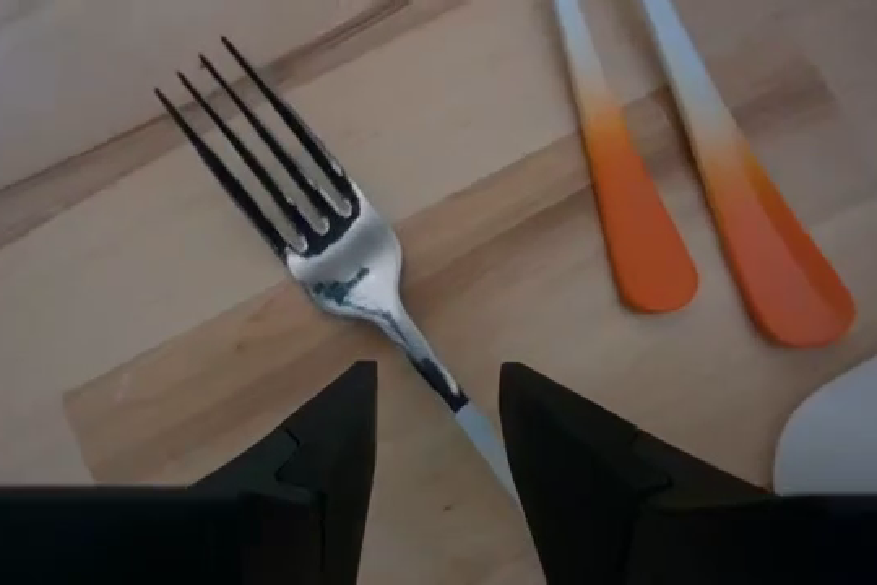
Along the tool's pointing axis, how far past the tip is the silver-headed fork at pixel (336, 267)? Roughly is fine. approximately 0.03 metres
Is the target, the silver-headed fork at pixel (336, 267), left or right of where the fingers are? left
